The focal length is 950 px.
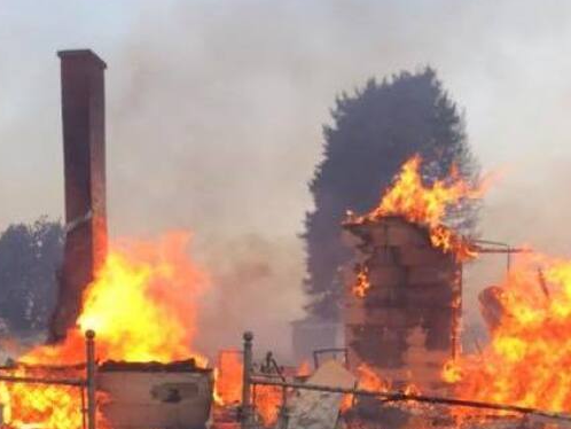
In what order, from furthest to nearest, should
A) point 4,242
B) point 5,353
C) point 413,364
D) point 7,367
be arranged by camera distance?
1. point 4,242
2. point 5,353
3. point 413,364
4. point 7,367

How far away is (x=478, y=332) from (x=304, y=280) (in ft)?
39.2

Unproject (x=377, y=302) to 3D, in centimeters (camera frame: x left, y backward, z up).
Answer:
(-194, -2000, -184)

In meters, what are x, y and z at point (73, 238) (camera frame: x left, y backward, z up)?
(4.49, -20.62, -0.50)

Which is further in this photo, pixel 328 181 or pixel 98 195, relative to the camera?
pixel 328 181

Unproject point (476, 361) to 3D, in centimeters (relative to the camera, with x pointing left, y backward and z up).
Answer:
(-385, -1913, -297)

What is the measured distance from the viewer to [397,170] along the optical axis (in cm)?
5346

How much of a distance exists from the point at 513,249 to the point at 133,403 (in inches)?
382

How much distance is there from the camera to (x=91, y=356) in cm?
824

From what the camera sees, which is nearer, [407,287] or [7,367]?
[7,367]

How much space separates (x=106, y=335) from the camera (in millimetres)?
20228

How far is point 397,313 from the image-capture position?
65.1 ft

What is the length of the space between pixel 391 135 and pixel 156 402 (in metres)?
40.3

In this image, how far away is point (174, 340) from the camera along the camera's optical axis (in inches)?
841

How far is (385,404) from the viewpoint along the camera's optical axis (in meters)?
18.3

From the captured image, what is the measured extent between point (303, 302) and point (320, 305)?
1365cm

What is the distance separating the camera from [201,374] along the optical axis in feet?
53.3

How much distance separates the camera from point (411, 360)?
774 inches

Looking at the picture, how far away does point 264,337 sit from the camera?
63.4 meters

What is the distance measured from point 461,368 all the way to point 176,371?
20.0 ft

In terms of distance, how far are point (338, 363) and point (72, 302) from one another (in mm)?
5848

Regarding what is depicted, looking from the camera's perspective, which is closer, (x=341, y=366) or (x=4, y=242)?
(x=341, y=366)

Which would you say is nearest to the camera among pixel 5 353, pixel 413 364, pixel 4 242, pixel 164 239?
pixel 413 364
